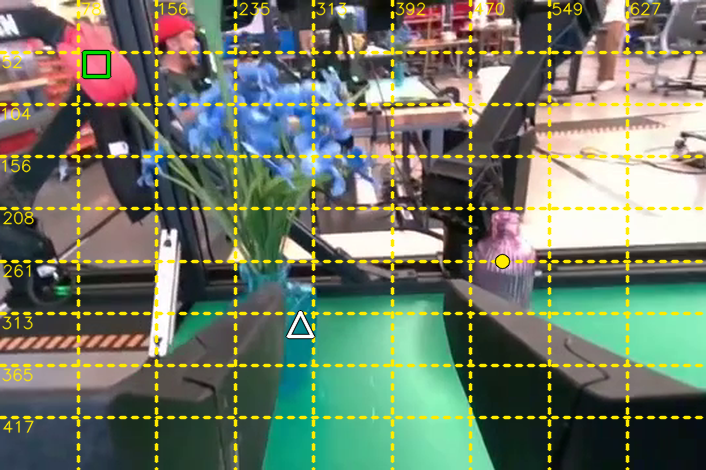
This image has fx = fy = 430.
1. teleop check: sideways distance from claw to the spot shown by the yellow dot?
The side-to-side move that centers the gripper on the spot shown by the yellow dot is 17.1 centimeters right.
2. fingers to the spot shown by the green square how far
Measured from the fingertips, the spot shown by the green square is 24.5 centimeters away.
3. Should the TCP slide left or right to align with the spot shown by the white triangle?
Relative to the gripper, the spot shown by the white triangle is on the left.
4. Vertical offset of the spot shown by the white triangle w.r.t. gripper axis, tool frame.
In the gripper's frame, the spot shown by the white triangle sits relative to its pointing line, up or down, at 15.7 centimeters down.
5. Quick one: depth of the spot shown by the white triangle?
The spot shown by the white triangle is at a depth of 38.3 centimeters.
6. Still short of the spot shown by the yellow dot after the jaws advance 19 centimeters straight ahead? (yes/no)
yes
